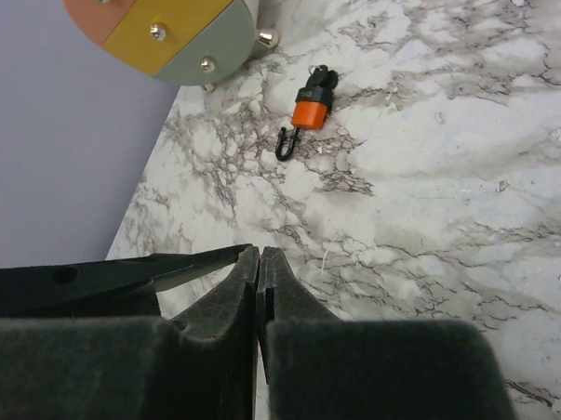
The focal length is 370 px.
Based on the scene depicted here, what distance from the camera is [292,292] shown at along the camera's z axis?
3.72 inches

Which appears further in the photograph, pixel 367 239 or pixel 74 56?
pixel 74 56

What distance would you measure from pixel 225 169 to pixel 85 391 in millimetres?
497

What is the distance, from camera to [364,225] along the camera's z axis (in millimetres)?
323

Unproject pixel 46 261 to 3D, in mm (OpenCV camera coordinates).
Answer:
(-481, 106, 747)

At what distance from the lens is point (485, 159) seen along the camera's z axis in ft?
0.86

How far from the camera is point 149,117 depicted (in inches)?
29.81

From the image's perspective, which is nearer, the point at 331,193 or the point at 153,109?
the point at 331,193

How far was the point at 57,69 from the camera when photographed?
64.2 cm

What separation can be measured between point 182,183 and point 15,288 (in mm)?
466

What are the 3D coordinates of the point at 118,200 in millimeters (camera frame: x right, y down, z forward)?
(-348, -21, 784)

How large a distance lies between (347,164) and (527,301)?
7.42 inches

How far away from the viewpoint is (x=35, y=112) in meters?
0.65

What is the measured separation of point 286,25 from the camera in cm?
51.0

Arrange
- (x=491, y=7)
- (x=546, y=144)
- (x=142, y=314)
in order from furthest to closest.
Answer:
(x=491, y=7)
(x=546, y=144)
(x=142, y=314)

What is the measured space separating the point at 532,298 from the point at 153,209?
1.914ft

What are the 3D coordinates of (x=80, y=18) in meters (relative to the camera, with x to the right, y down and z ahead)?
(-0.260, -0.250, 0.469)

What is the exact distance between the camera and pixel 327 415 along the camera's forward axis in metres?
0.03

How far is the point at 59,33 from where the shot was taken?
2.052 ft

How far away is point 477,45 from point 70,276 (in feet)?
1.07

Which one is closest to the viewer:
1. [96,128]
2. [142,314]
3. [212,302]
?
[212,302]

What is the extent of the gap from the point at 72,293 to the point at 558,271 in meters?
0.26
